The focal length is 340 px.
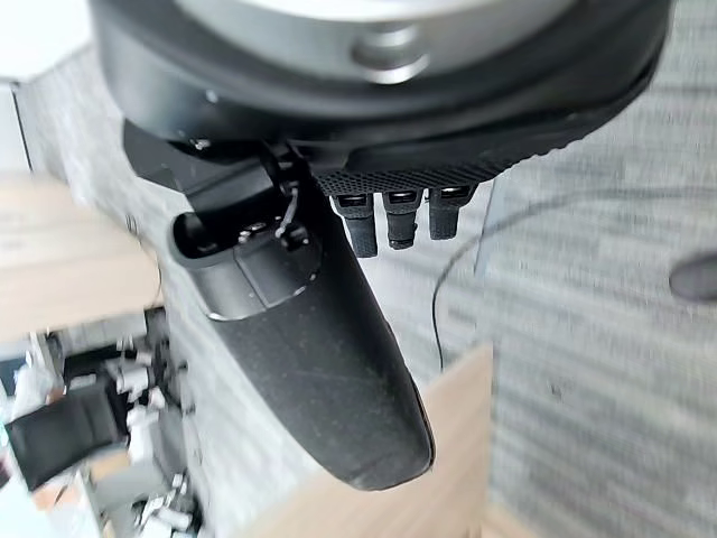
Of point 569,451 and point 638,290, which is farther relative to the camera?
point 569,451

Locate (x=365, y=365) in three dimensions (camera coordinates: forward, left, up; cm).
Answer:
(6.6, -0.2, -1.7)

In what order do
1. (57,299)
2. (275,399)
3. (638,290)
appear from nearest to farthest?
1. (275,399)
2. (638,290)
3. (57,299)

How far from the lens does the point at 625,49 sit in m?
0.05

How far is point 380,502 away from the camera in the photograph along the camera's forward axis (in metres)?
0.40

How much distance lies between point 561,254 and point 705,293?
0.19 meters

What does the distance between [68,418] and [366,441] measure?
2.30 m

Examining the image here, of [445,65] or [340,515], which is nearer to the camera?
[445,65]

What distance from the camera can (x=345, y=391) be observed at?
6.6cm

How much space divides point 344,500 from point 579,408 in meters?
0.49

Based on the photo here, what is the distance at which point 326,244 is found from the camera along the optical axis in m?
0.06

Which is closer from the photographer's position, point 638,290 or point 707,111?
point 707,111

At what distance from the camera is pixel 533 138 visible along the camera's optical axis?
6.1 centimetres

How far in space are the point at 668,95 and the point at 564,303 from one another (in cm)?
32.9

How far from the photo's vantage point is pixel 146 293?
2.06 metres

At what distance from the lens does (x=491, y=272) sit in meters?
0.67

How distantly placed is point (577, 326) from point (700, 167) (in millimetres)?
283

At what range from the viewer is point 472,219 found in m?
0.68

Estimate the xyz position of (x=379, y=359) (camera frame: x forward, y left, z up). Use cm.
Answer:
(6.8, -0.4, -1.6)

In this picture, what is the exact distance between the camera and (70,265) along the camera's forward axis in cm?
176.2

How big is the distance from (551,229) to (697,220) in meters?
0.18

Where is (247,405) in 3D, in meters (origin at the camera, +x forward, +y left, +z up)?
(1.692, 0.548, -0.625)

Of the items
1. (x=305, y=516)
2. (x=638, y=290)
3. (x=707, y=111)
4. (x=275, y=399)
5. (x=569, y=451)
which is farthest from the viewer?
(x=569, y=451)
